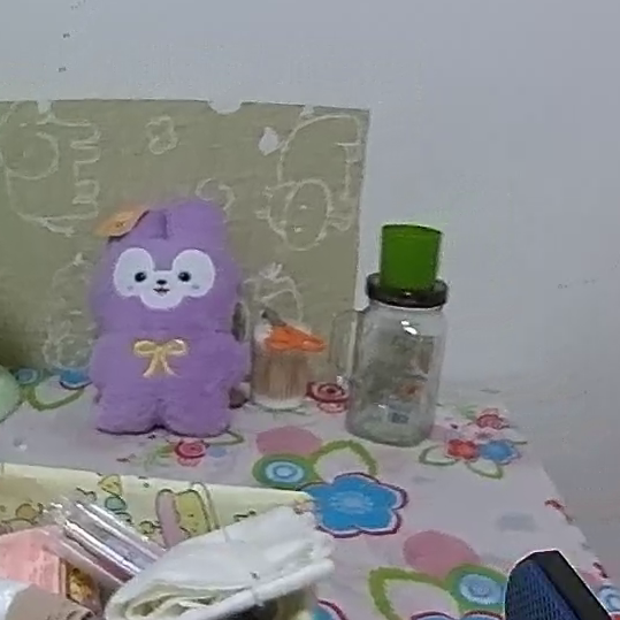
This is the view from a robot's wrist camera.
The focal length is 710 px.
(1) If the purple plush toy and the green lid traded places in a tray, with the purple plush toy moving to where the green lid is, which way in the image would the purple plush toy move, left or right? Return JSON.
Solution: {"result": "right"}
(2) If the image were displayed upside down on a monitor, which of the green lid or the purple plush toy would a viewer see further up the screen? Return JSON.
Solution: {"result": "the purple plush toy"}
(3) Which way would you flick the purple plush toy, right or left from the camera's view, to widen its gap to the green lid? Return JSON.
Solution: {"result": "left"}
